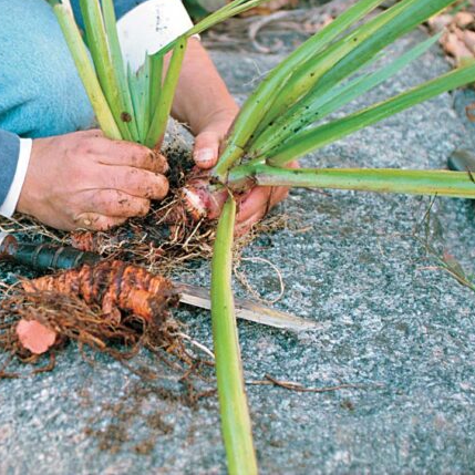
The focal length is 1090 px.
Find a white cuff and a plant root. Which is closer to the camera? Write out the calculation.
White cuff: at (17, 179), depth ≈ 87.9 cm
Plant root: at (70, 318), depth ≈ 78.5 cm
Compare the depths: 78.5 < 87.9
Answer: plant root
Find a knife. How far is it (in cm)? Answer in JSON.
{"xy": [185, 291], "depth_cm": 83.7}
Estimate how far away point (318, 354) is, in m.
0.825
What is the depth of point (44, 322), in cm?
78.1
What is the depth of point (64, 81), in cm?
106.9
